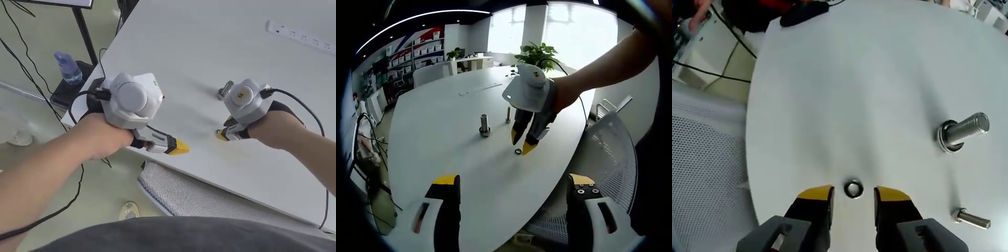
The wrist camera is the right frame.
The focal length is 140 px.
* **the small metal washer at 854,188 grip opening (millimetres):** 19
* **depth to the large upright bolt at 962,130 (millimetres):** 95
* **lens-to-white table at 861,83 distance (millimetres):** 166
